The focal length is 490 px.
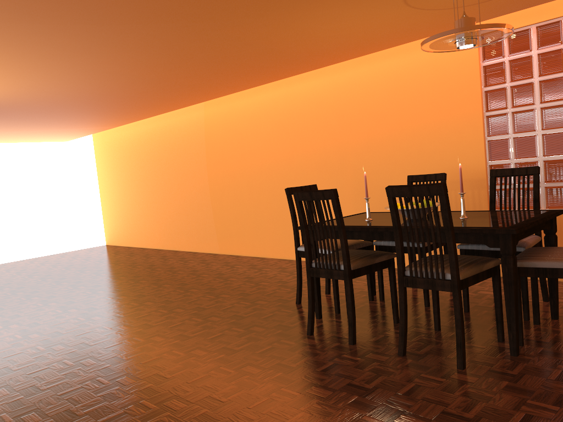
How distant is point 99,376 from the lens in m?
2.40

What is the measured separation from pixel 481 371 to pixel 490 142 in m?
1.99

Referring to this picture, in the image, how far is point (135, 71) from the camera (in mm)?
3445

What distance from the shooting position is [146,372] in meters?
2.38

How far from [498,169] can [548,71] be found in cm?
80

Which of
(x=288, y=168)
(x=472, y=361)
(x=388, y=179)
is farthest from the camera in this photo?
(x=288, y=168)

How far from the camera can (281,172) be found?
4.99m

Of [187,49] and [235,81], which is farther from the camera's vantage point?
[235,81]

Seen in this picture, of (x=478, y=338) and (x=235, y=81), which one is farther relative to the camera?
(x=235, y=81)

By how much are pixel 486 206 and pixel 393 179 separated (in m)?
0.80

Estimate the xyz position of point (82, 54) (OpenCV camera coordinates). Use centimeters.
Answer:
(-118, -93, 289)

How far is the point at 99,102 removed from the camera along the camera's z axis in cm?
451

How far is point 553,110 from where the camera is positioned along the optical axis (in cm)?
319

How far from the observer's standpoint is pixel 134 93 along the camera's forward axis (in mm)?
4227

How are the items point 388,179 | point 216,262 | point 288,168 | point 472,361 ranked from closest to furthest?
1. point 472,361
2. point 388,179
3. point 288,168
4. point 216,262

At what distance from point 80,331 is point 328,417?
2048 millimetres

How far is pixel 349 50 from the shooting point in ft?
11.3

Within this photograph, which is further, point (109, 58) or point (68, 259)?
point (68, 259)

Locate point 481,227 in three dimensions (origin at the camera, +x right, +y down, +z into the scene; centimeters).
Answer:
(89, 7, 218)

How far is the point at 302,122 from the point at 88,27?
257 cm

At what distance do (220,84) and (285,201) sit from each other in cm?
140

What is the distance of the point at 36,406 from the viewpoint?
2.12 m

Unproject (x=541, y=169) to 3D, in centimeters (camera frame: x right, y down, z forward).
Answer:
(176, -28, 329)
